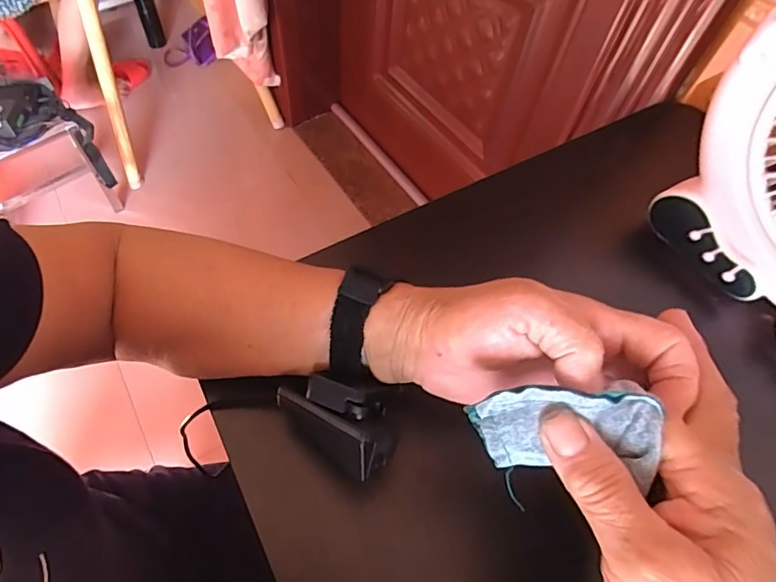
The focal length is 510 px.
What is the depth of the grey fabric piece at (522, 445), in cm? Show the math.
Endpoints: (472, 426), (664, 410)
True size ≈ 8.3 cm
Size in the image = √((664 - 472)² + (426 - 410)²) = 193 px
Distance from the camera = focal length × true size / size in the image = 510 × 8.3 / 193 = 21.9 cm
